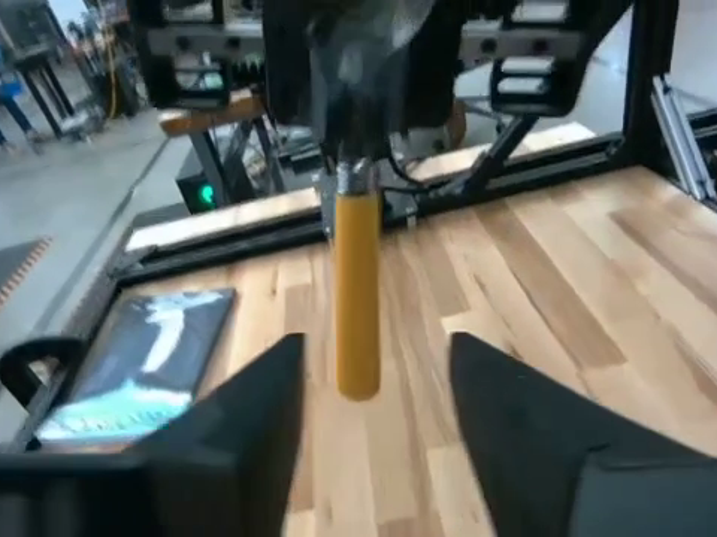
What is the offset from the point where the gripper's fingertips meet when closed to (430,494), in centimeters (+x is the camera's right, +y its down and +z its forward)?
(4.5, 14.1, 23.3)

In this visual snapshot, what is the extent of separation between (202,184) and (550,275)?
1836 mm

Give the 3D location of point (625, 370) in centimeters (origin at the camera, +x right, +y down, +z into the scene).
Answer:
(21.3, 8.2, 39.2)

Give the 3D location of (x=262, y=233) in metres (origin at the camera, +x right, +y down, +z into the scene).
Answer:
(-0.140, -0.051, 0.695)

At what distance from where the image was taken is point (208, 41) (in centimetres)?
19.2

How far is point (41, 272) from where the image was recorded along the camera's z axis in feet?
8.978

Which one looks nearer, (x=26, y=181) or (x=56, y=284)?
(x=56, y=284)

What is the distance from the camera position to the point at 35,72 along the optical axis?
456.0 centimetres

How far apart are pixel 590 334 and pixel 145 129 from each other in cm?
509.5

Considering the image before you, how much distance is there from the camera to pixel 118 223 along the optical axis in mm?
3046

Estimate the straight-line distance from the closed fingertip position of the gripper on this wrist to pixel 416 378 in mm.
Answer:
336

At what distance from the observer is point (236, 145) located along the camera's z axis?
6.530 feet

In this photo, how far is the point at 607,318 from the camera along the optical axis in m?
0.442

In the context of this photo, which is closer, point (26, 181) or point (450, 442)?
point (450, 442)

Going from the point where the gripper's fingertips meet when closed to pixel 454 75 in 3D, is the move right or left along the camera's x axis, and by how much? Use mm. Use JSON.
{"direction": "right", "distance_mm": 31}

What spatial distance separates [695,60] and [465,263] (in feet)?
10.648

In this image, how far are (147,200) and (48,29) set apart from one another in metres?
2.708

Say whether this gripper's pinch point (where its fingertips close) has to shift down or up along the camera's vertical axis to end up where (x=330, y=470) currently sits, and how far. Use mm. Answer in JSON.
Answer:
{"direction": "down", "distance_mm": 138}

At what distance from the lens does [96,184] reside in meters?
3.767

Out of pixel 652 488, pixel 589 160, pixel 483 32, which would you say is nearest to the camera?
pixel 652 488

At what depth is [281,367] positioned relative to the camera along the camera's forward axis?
0.084 metres

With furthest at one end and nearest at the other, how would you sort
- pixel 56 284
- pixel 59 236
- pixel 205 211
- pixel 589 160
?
pixel 59 236 → pixel 56 284 → pixel 205 211 → pixel 589 160

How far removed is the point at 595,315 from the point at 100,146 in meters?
5.121

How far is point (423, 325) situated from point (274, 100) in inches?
13.19

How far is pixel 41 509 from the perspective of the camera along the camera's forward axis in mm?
34

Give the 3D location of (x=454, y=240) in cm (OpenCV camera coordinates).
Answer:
(11.7, -3.4, 59.6)

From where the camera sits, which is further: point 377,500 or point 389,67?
point 377,500
